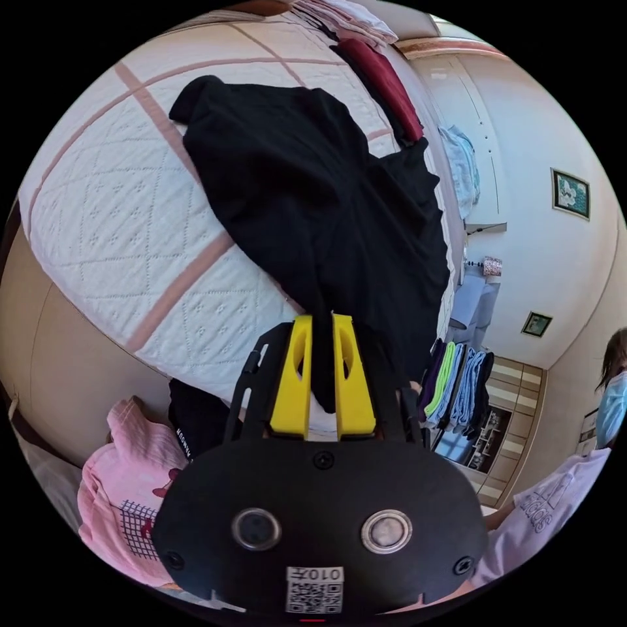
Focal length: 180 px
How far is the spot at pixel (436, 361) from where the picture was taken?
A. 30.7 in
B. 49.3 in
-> A. 30.7 in
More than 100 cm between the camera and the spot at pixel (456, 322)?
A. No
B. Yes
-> B. Yes
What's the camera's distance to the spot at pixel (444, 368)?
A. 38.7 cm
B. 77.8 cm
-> B. 77.8 cm
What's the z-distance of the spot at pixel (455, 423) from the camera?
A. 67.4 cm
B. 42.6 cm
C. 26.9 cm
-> A. 67.4 cm
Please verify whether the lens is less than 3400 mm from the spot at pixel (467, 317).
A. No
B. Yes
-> B. Yes
